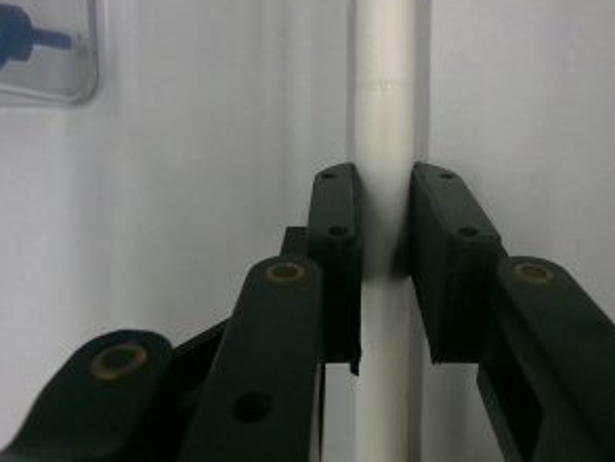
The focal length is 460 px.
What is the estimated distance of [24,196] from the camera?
129mm

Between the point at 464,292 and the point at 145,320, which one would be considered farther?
the point at 145,320

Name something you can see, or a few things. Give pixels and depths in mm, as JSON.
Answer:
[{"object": "white pen", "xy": [385, 106], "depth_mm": 88}]

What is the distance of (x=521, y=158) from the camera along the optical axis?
100mm

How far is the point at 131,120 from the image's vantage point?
11.9 centimetres

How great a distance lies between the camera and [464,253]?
68 mm

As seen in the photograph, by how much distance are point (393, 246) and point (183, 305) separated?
62 mm

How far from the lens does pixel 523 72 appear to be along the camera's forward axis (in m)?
0.097

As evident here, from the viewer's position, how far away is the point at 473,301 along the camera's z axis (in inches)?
2.78

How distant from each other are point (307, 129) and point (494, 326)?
0.209 ft

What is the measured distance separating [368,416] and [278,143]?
0.221 feet

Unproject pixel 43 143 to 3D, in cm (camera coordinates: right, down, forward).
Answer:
(-6.8, -2.3, 12.5)

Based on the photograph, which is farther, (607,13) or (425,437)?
(425,437)

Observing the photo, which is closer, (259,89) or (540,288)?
(540,288)

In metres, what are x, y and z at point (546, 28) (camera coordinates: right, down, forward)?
(0.053, -0.045, 0.095)

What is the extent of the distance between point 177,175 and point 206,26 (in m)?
0.037

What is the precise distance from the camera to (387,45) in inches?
3.53

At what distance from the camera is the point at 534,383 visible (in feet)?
0.174
